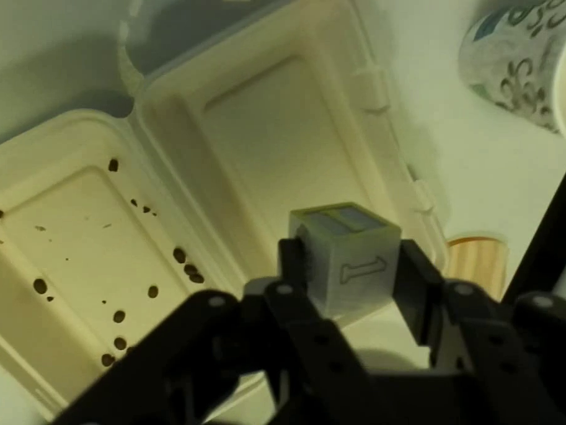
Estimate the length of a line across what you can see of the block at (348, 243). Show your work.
Physical span ≈ 4.5 cm
Opposite edges: (336, 204), (370, 314)
Apparent span = √((370 - 336)² + (314 - 204)²) = 115 px
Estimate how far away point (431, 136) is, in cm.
33.5
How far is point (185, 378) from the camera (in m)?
0.099
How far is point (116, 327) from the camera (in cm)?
35.5
